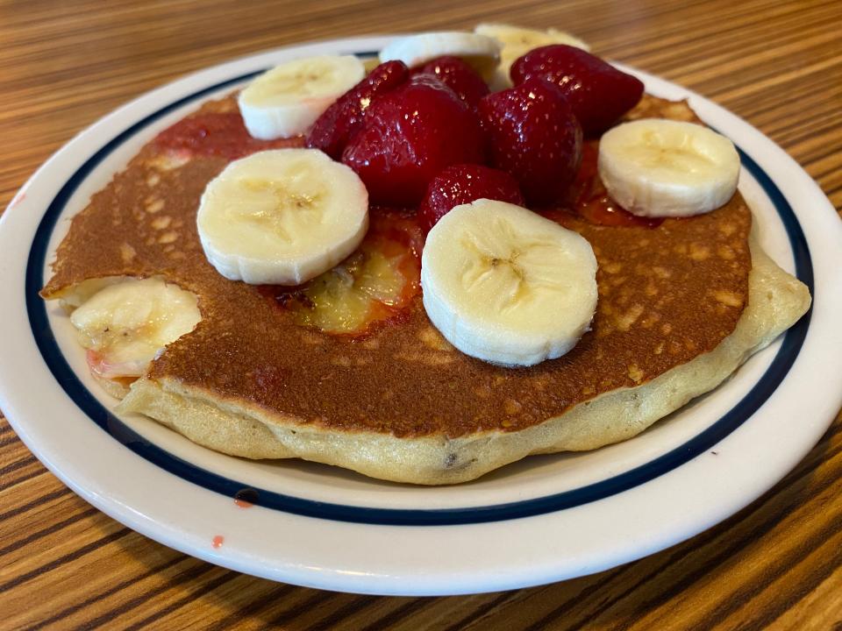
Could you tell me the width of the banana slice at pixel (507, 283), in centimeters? Best guess: 2.9 centimeters.
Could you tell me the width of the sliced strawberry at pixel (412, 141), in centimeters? Best guess: 2.7 centimeters.
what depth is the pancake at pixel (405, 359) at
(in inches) It's about 6.9 inches away.
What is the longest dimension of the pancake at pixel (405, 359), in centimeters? Maybe 14.0 centimeters.
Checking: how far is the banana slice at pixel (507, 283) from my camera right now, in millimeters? Maybe 175 millimeters.
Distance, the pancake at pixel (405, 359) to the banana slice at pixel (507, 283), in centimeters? Around 2.4 centimeters, point to point.
